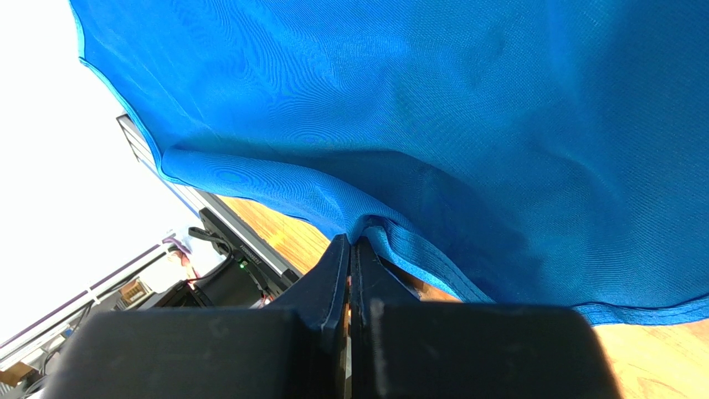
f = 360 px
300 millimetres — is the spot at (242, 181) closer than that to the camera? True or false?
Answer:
true
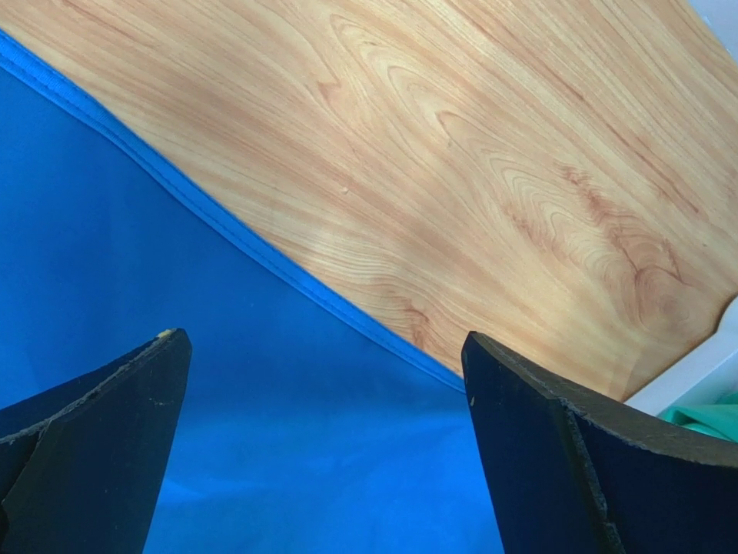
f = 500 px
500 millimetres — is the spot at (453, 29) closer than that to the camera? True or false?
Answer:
true
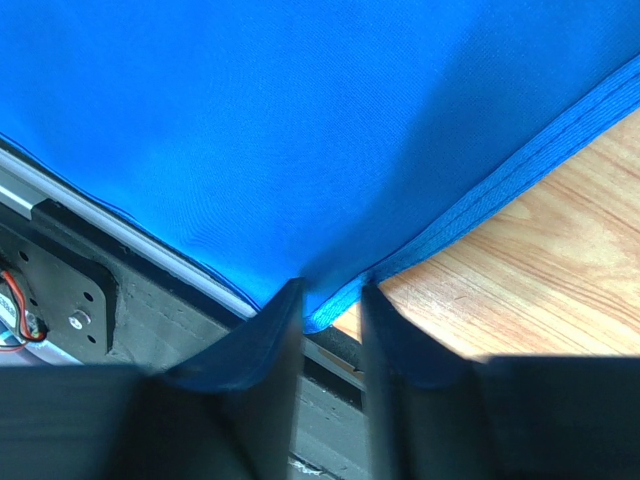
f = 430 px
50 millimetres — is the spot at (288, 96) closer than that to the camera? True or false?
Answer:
false
